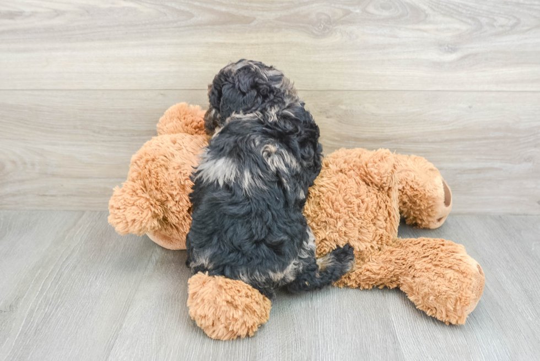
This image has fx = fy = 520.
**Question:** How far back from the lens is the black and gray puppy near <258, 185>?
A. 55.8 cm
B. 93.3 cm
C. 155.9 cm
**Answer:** A.

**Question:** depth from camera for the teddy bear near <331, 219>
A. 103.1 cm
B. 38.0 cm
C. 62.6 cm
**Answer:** C.

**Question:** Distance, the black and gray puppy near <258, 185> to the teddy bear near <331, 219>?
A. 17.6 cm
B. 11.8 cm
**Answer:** B.

